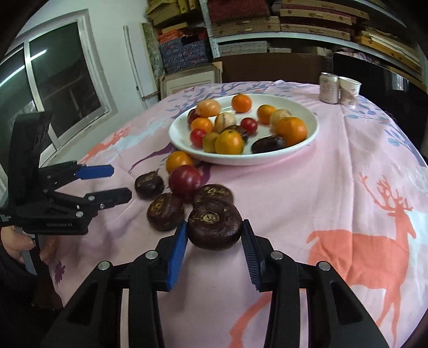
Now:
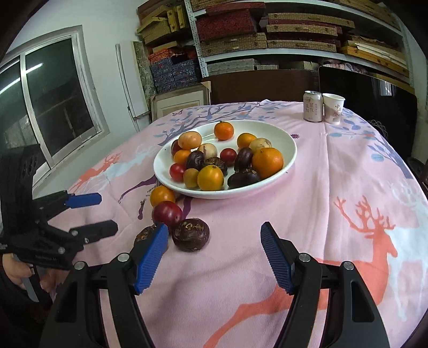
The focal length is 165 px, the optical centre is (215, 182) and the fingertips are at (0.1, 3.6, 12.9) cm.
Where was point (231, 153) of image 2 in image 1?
[251, 122]
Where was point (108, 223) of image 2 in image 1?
[122, 191]
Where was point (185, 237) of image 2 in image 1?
[207, 203]
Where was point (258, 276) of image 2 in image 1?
[290, 247]
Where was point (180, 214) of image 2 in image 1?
[200, 180]
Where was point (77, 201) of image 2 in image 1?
[88, 172]
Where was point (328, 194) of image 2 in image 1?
[351, 169]
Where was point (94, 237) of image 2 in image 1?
[109, 202]
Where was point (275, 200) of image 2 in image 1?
[300, 170]
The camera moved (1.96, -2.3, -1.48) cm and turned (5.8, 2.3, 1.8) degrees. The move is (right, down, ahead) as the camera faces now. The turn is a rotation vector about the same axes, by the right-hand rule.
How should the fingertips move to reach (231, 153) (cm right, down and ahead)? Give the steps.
In image 1: (251, 122)
Lens distortion: too large to triangulate
Depth ≈ 26.9 cm
Right of the camera = (x − centre x) × depth ÷ focal length = (231 − 215) × 26.9 ÷ 165 = 2.6 cm
Down from the camera = (y − centre y) × depth ÷ focal length = (153 − 182) × 26.9 ÷ 165 = -4.7 cm
From the fingertips = (right, down, depth) − fingertips = (2.6, -4.7, 26.9) − (0.1, 3.6, 12.9) = (2.5, -8.3, 14.0) cm
If I closed now, would that point be between the fingertips? no
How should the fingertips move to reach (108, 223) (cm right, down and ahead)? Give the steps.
In image 1: (122, 191)
Lens distortion: too large to triangulate
Depth ≈ 13.8 cm
Right of the camera ≈ -10.8 cm
Down from the camera ≈ 4.2 cm
From the fingertips = (right, down, depth) − fingertips = (-10.8, 4.2, 13.8) − (0.1, 3.6, 12.9) = (-10.9, 0.6, 0.9) cm
If I closed now, would that point be between the fingertips? no
